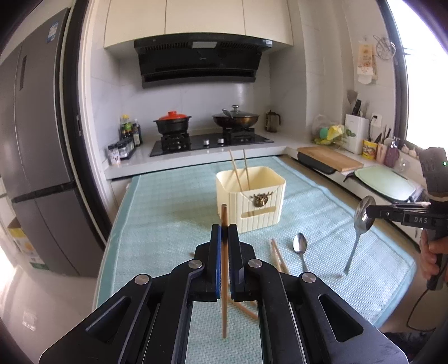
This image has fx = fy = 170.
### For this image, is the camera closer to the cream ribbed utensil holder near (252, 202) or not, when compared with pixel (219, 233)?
no

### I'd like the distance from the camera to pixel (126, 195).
About 63.4 cm from the camera.

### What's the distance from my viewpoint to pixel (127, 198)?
I'd estimate 61.0 cm.

